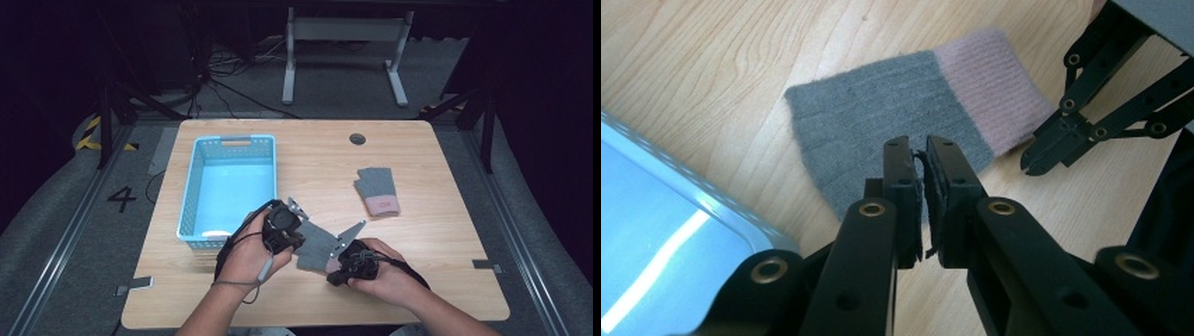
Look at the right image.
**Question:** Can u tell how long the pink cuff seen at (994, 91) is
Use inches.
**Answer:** Somewhere around 3.2in.

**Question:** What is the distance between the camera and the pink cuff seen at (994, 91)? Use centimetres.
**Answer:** Looks like 20.6cm.

